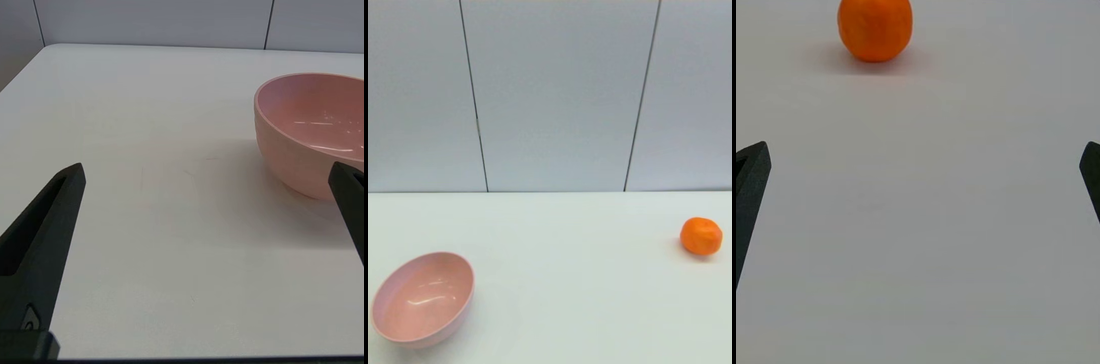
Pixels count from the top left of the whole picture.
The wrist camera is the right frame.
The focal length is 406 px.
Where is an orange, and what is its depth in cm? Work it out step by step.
Pixel: (874, 21)
Opposite edges: (837, 21), (912, 21)
Apparent size = 912 - 837 = 75 px
Real size ≈ 7.1 cm
Depth = focal length * real size / apparent size = 406 * 7.1 / 75 = 38.4 cm
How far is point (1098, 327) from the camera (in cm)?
20.9
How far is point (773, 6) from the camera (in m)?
0.527
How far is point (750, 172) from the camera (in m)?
0.112
